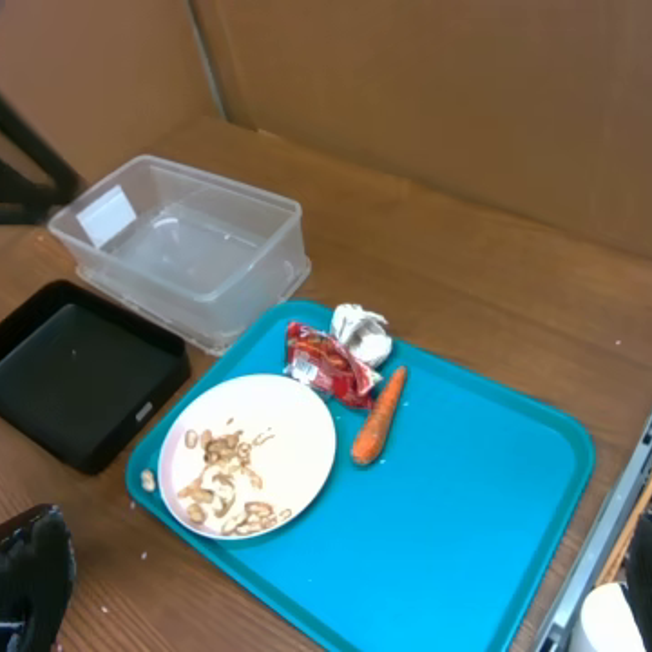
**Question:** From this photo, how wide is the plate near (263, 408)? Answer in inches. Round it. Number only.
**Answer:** 7

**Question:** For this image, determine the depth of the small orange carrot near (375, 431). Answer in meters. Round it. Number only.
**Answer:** 0.59

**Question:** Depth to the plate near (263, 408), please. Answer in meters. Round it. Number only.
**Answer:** 0.65

